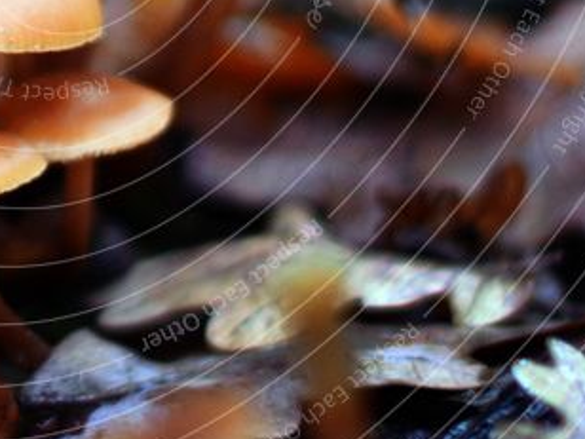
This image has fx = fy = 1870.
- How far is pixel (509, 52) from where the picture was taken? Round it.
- about 23 centimeters
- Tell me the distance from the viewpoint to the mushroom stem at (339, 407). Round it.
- about 22 centimeters
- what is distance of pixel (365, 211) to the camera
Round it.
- about 23 centimeters
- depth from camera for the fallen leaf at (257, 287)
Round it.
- about 22 centimeters
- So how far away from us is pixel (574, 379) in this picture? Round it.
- about 22 centimeters
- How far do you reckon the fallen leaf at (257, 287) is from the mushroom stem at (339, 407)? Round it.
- about 2 centimeters
